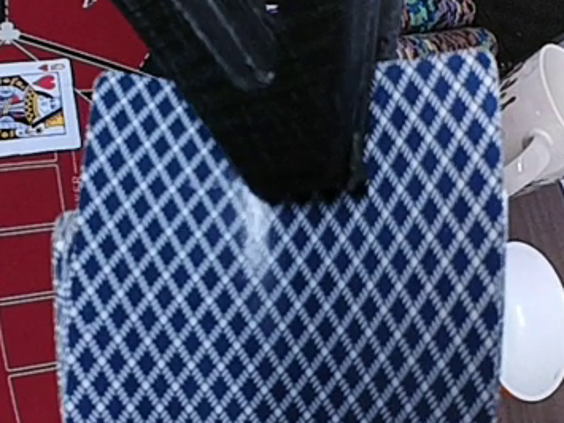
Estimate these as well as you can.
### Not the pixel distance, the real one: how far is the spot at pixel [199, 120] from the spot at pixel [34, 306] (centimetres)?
The Euclidean distance from the spot at pixel [199, 120] to the spot at pixel [34, 306] measures 22.9 centimetres.

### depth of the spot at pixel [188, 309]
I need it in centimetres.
The spot at pixel [188, 309] lies at roughly 6.7 centimetres from the camera.

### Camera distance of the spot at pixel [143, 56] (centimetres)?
From where the picture was taken, the spot at pixel [143, 56] is about 33.8 centimetres away.

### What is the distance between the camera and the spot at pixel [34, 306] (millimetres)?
The spot at pixel [34, 306] has a depth from the camera of 257 millimetres.

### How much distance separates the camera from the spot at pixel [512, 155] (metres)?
The spot at pixel [512, 155] is at a depth of 0.345 metres.

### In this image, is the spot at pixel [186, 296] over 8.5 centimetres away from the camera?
no

